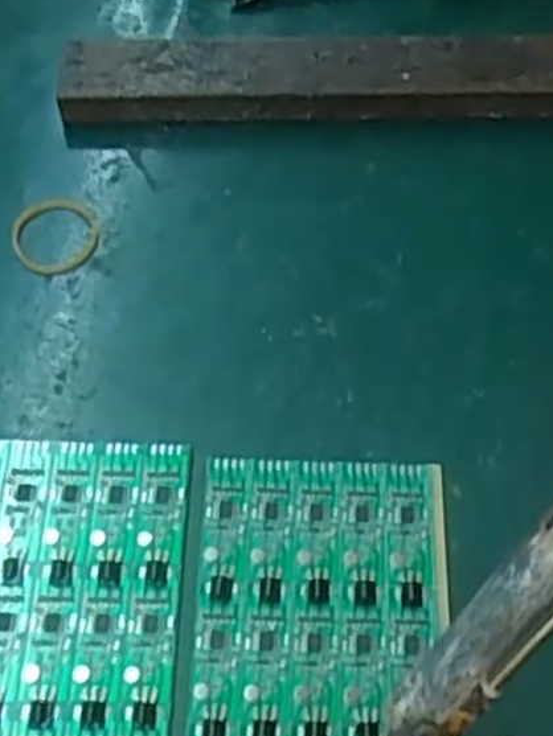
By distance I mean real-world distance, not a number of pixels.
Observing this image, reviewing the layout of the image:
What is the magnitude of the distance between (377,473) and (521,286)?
0.087 meters

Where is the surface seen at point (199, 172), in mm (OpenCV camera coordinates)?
(-28, -72, 360)

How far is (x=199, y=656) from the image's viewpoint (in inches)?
10.85

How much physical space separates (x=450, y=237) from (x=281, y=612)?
0.144 metres

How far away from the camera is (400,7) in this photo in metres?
0.405

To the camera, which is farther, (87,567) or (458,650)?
(87,567)

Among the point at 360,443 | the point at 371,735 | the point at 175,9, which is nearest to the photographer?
the point at 371,735

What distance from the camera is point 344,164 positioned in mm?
359

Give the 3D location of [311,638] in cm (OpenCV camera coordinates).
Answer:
(1.0, 7.5, 27.9)

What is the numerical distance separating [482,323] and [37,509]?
154mm

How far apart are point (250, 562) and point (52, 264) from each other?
4.91 inches

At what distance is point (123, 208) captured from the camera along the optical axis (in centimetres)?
35.0

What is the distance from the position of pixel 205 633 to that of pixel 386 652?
0.166 ft

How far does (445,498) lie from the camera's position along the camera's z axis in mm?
298

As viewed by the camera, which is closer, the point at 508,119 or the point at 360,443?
the point at 360,443

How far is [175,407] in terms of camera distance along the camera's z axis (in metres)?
0.313

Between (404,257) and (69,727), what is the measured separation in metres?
0.181

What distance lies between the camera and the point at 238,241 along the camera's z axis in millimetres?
344

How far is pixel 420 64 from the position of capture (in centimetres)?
36.1

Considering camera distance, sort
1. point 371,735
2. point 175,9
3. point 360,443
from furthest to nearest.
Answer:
point 175,9
point 360,443
point 371,735

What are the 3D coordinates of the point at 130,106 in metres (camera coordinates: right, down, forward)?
(-0.054, -0.096, 0.360)

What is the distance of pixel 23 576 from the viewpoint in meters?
0.285

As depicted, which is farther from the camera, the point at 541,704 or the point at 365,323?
the point at 365,323
